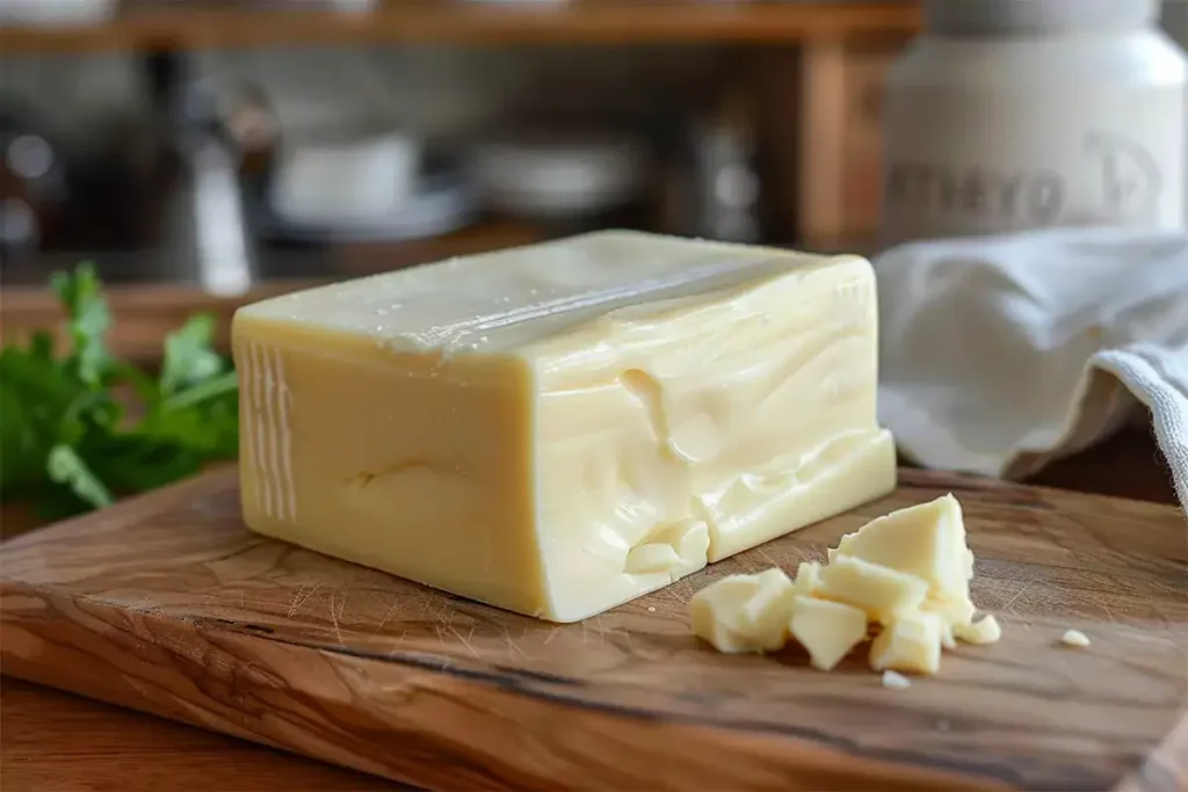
the green herb leaf at (85,320) depth (millimetres): 618
the crumbled cheese piece at (873,588) observed depth (millimetres): 448
depth of the block of cheese at (560,412) (millimetres): 471
